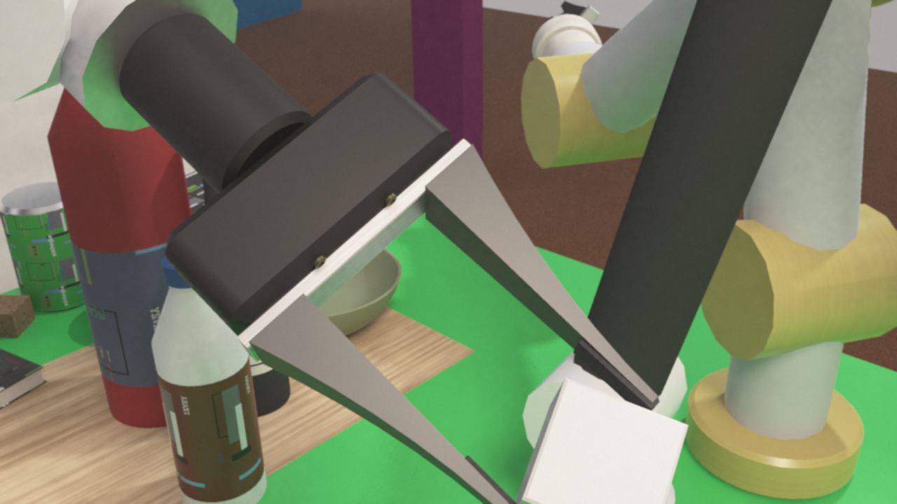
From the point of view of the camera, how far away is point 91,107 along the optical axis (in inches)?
13.35

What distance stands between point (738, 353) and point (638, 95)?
21.0 centimetres

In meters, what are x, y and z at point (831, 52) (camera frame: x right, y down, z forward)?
(0.229, -0.119, 0.532)

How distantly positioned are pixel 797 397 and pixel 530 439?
19.6cm

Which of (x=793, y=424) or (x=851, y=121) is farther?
(x=793, y=424)

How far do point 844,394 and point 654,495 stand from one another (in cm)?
52.8

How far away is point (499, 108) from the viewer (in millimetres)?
4073

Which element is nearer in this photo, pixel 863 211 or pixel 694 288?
pixel 694 288

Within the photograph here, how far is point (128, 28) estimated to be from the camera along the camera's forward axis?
1.065ft

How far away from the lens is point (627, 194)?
124.50 inches

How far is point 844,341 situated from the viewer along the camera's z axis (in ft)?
1.972

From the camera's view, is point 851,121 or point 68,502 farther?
point 68,502

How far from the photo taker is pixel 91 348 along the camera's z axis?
2.644 ft

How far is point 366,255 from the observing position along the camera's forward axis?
321 mm

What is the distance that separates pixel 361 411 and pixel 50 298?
0.660 metres

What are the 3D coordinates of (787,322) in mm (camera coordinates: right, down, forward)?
(212, 44, 557)

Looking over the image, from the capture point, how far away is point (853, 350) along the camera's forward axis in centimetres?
225.4
